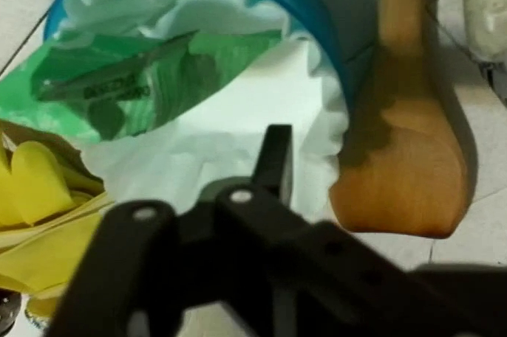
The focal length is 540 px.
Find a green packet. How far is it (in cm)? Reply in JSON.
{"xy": [99, 88], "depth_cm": 15.1}
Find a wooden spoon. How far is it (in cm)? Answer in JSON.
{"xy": [401, 187], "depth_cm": 27.3}
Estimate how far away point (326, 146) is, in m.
0.194
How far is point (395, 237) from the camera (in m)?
0.314
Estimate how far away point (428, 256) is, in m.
0.322
